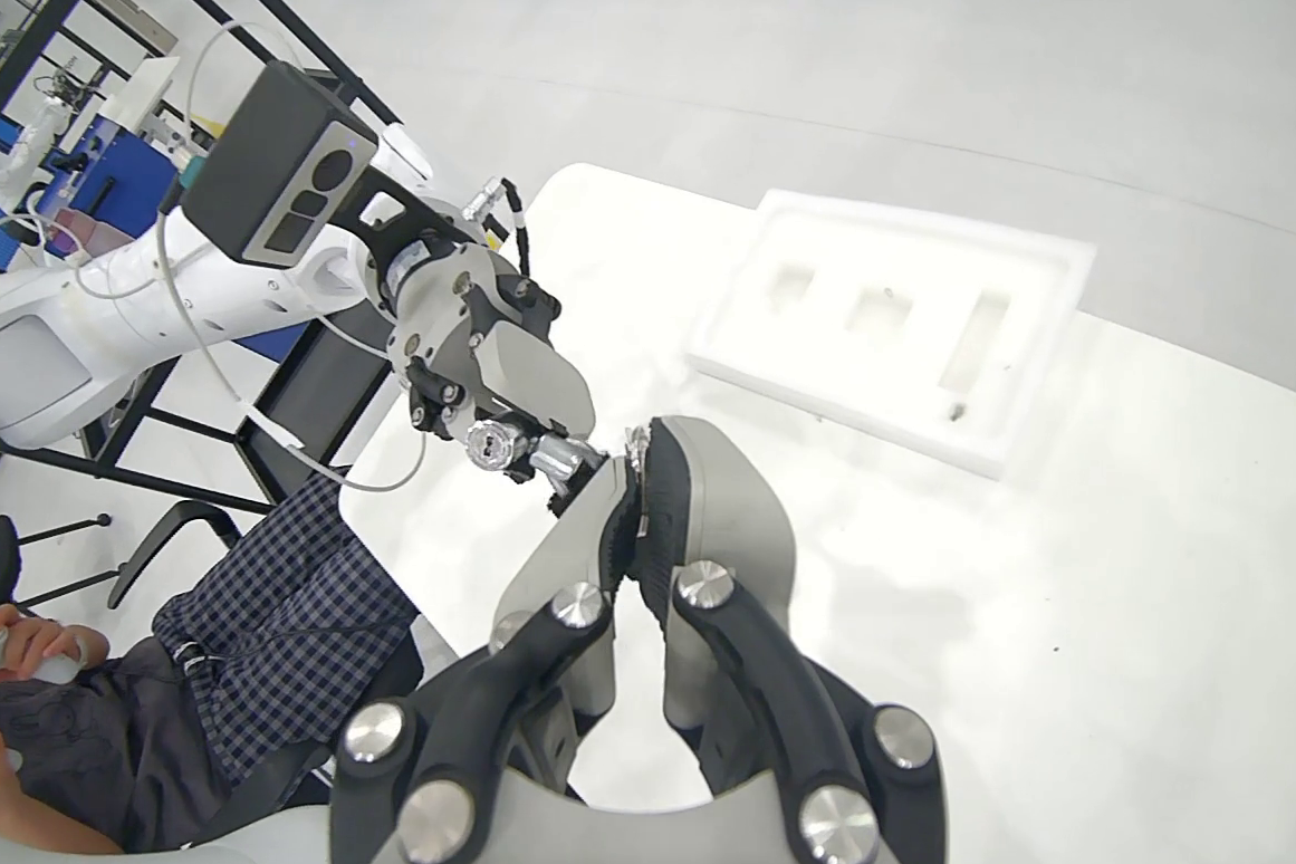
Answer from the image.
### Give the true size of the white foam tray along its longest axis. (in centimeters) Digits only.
29.5

